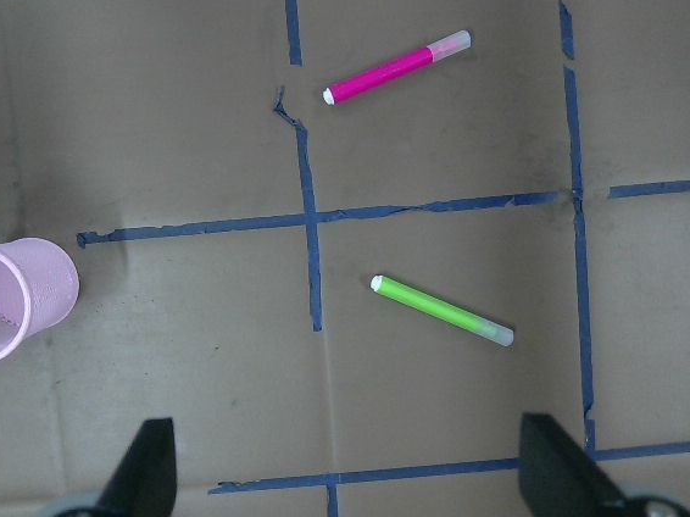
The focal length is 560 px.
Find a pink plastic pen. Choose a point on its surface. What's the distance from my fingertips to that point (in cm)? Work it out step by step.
Where the fingertips would meet: at (345, 432), depth ≈ 16.0 cm
Pink plastic pen: at (458, 42), depth ≈ 48.5 cm
Forward = object depth − fingertip depth = 48.5 − 16.0 = 32.5 cm
Right of the fingertips ≈ 12.0 cm
Down from the fingertips ≈ -21.4 cm
Distance = √(forward² + right² + down²) = √(32.5² + 12.0² + (-21.4)²) = 40.7 cm
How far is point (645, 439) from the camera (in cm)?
51.4
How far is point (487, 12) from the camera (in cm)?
49.3
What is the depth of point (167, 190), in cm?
49.9
